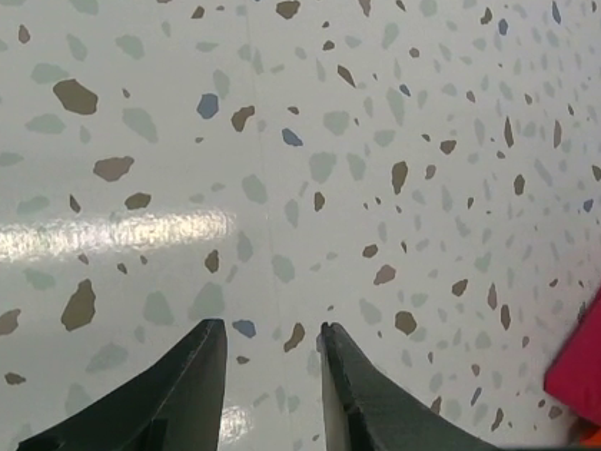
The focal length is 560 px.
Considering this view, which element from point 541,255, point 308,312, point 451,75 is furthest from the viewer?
point 541,255

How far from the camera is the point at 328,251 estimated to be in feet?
1.16

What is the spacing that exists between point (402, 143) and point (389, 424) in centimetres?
33.5

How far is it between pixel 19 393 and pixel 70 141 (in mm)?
120

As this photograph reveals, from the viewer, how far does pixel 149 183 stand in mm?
292

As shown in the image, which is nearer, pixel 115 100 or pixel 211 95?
pixel 115 100

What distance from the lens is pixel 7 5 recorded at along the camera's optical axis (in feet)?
0.85

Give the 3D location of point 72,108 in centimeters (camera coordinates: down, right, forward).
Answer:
(-5.7, -11.1, 27.3)

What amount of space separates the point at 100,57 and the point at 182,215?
0.293ft

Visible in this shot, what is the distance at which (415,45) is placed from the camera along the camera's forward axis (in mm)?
413

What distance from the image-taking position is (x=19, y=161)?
0.26m

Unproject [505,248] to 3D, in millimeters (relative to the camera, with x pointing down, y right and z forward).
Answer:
(19, 168, 456)

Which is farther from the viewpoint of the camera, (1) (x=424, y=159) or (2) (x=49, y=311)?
(1) (x=424, y=159)

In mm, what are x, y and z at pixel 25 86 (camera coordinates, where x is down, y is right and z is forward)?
(-65, -129, 261)

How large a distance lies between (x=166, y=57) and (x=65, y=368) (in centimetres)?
16.8

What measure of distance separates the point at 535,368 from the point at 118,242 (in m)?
0.37

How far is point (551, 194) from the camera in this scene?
1.638ft

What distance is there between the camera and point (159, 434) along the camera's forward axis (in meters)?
0.08

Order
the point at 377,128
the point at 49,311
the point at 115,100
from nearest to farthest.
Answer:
the point at 49,311 → the point at 115,100 → the point at 377,128

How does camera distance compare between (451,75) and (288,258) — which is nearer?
(288,258)

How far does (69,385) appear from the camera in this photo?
0.26m

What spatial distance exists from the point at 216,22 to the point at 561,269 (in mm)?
370

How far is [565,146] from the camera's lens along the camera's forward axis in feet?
1.70
